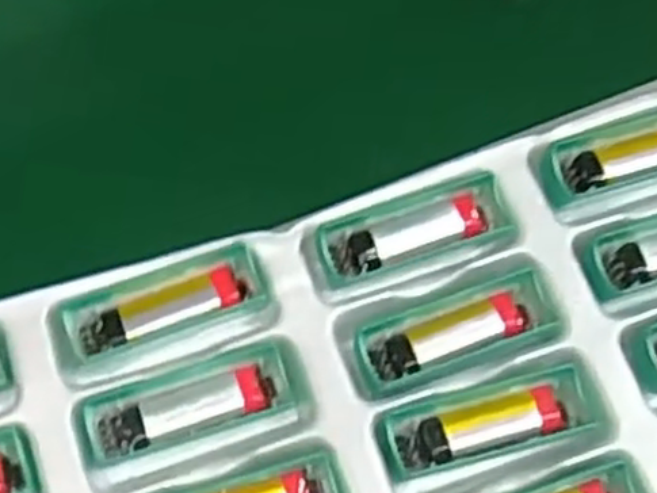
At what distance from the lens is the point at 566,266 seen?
404 millimetres

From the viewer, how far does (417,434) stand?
1.244 ft

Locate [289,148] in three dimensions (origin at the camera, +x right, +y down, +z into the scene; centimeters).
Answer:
(-2.3, -5.8, 56.9)

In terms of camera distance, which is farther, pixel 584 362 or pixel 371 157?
pixel 371 157

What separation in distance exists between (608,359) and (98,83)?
1.099ft

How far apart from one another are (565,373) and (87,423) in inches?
7.46

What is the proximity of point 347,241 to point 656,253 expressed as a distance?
0.426ft

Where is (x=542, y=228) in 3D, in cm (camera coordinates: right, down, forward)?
(9.0, -0.8, 40.8)

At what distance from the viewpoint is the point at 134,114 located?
56.9 centimetres

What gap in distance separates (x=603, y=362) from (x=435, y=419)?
73 mm

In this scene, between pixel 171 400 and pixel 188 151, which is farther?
pixel 188 151

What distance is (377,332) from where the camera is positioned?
393 millimetres

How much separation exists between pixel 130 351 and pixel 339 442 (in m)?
0.091

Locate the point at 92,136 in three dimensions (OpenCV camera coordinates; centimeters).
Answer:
(-13.9, -6.5, 56.5)

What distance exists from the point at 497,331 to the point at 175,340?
0.430 feet

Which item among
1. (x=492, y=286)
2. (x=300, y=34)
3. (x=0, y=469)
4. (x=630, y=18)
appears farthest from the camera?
(x=300, y=34)

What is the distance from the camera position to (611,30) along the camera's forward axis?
1.680ft

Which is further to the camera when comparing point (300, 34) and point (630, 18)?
point (300, 34)

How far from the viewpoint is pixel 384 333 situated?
393 mm

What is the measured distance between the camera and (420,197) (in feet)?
1.352

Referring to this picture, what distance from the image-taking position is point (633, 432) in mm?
381

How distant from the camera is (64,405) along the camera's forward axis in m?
0.371

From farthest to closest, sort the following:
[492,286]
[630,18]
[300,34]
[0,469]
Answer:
[300,34] → [630,18] → [492,286] → [0,469]
